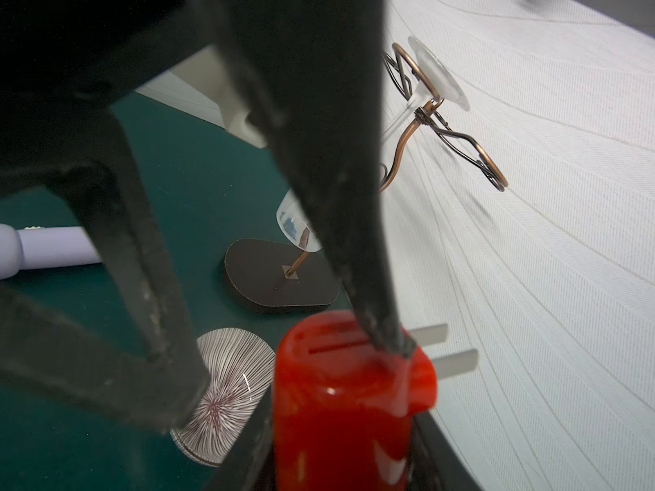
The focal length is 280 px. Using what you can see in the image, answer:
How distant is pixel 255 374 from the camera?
12.53 inches

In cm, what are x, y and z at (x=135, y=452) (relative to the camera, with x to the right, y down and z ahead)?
(-16.5, 16.6, 24.6)

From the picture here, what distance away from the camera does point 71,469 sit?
0.22 meters

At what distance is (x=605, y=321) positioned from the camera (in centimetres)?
30.6

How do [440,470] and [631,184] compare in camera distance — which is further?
[631,184]

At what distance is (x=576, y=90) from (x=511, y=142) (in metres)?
0.08

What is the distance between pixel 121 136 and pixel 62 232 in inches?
11.70

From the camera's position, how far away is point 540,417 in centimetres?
34.8

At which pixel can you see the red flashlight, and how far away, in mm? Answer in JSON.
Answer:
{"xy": [342, 404], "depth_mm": 64}

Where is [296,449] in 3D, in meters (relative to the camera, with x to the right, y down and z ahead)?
(-0.007, 0.046, 0.068)

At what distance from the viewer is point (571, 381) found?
1.081 ft

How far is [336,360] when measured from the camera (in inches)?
2.82

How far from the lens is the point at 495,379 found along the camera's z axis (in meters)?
0.39

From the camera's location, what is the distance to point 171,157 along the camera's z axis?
502mm

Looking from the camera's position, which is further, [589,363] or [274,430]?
[589,363]

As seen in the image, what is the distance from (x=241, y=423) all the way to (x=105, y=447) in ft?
0.37

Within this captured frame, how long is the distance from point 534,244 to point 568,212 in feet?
0.17

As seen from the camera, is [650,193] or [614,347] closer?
[650,193]
